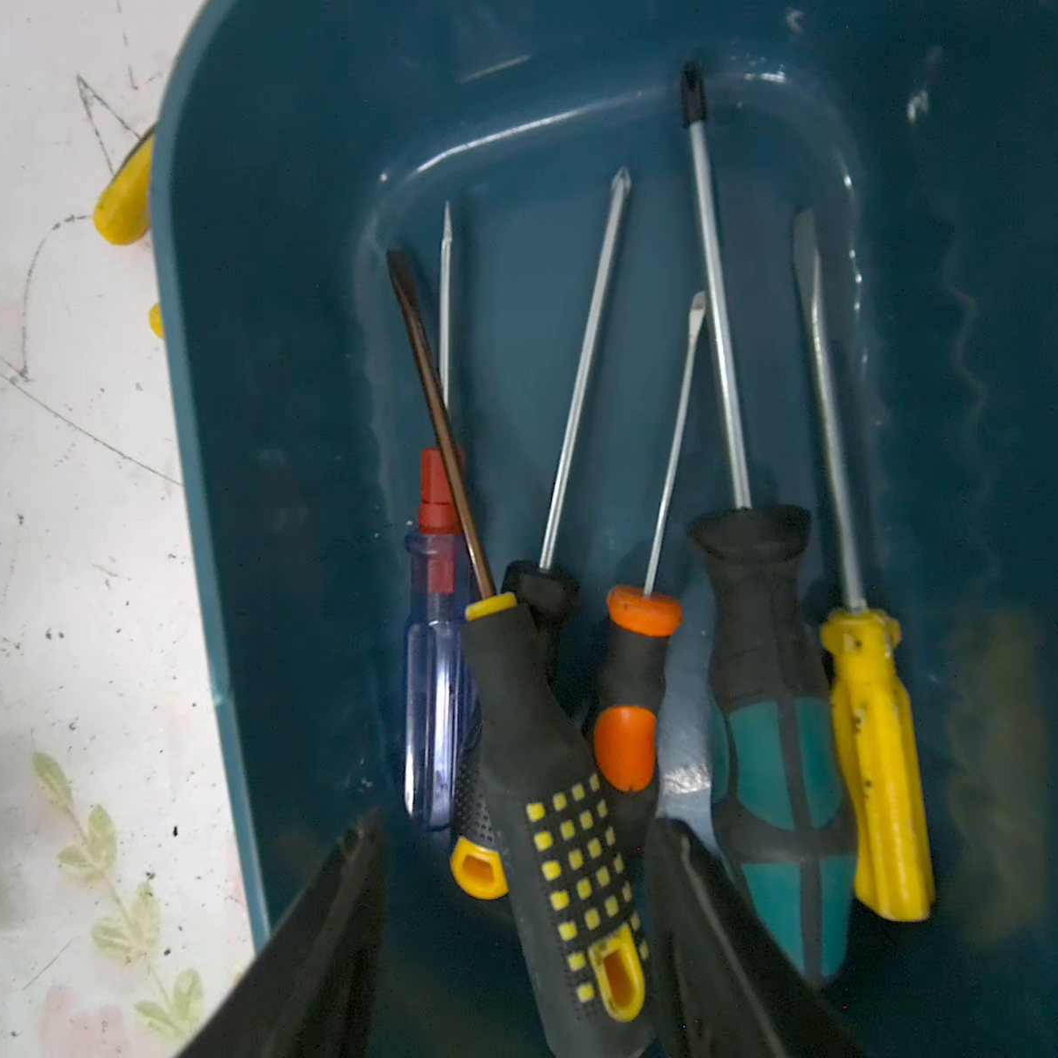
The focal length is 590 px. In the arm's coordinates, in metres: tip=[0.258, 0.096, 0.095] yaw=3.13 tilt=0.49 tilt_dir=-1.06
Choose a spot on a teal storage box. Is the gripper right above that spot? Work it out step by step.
Teal storage box: pixel (926, 119)
Where the gripper would land: (559, 750)
Gap right in the image ≈ 0.072 m
Gap up in the image ≈ 0.126 m
Image right, in the arm's axes = (cos(yaw), sin(yaw)) = (cos(3.13), sin(3.13)) = (-1.000, 0.012)
Image up, in the arm's axes = (-sin(yaw), cos(yaw)) = (-0.012, -1.000)
Move = gap right × image right + gap up × image up = 0.072 × (-1.000, 0.012) + 0.126 × (-0.012, -1.000) = (-0.074, -0.125) m
Target = tip + move = (0.258, 0.096) + (-0.074, -0.125) = (0.184, -0.029) m
Length of the move = √((-0.074)² + (-0.125)²) = 0.145 m
Lined up (within 0.02 m)? 0.145 ≥ 0.02, so no
